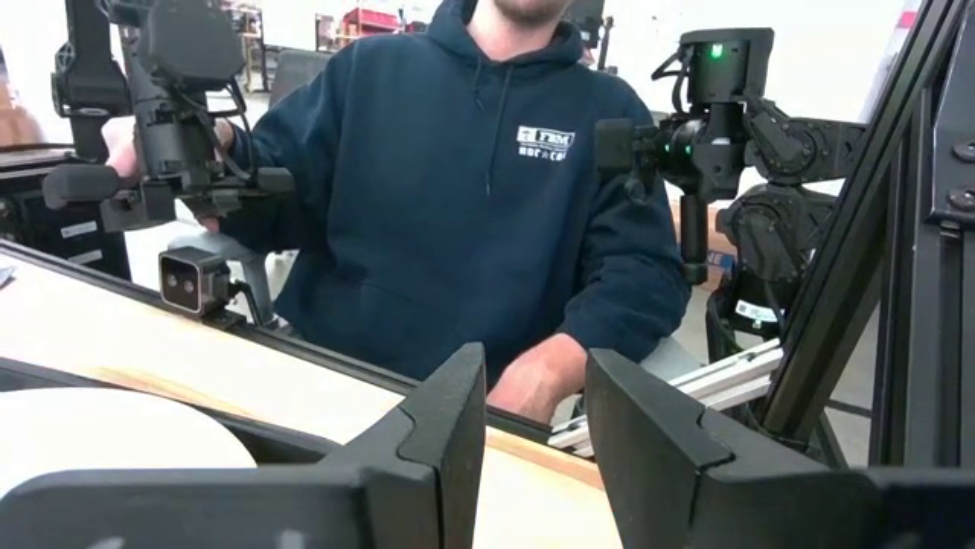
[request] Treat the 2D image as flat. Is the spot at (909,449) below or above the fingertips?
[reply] below
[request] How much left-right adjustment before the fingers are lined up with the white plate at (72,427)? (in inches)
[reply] left by 9.8 inches
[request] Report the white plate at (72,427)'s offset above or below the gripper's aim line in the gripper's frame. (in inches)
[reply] down by 4.7 inches
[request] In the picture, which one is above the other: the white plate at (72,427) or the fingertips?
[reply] the fingertips
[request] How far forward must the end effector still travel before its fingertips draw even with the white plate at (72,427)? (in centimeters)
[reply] 13.4 centimeters
